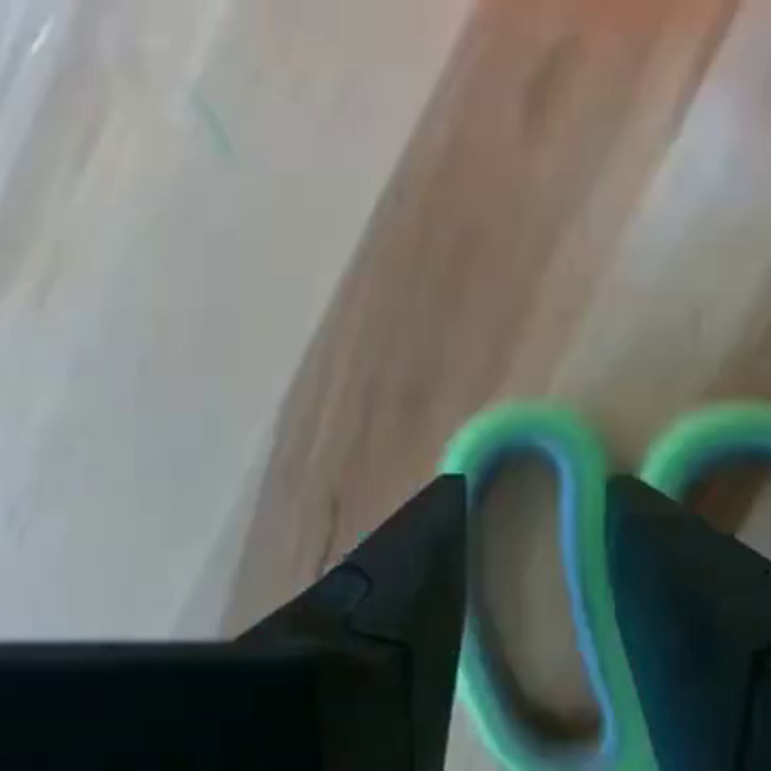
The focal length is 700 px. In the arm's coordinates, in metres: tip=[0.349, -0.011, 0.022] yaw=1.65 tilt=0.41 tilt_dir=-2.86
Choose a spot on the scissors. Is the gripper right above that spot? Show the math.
Scissors: pixel (587, 545)
Going straight down, the gripper lands at: (547, 504)
Error right in the picture ≈ 0.007 m
Error up in the picture ≈ -0.007 m
Picture right, in the arm's axes = (cos(yaw), sin(yaw)) = (cos(1.65), sin(1.65)) = (-0.079, 0.997)
Picture up, in the arm's axes = (-sin(yaw), cos(yaw)) = (-0.997, -0.079)
Move = error right × picture right + error up × picture up = 0.007 × (-0.079, 0.997) + (-0.007) × (-0.997, -0.079) = (0.006, 0.008) m
Goal = tip + move = (0.349, -0.011) + (0.006, 0.008) = (0.355, -0.003) m
Distance to move = √(0.006² + 0.008²) = 0.010 m
Lined up (within 0.02 m)? 0.010 < 0.02, so yes
